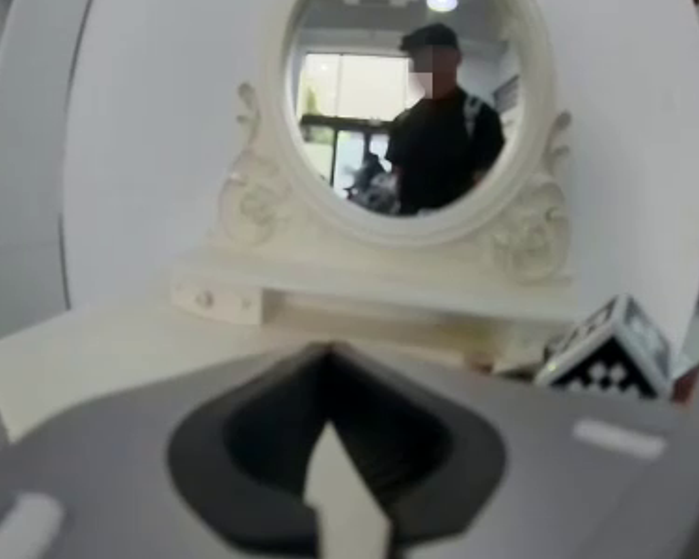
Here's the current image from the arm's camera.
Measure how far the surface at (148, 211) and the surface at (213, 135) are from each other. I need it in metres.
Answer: 0.251 m
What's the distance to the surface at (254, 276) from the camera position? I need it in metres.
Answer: 0.410 m
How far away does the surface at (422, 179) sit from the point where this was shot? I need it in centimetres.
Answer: 46.6 cm
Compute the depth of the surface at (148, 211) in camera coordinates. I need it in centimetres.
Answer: 53.6 cm
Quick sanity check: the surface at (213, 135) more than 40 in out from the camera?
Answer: no
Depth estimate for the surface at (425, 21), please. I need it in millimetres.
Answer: 373 mm
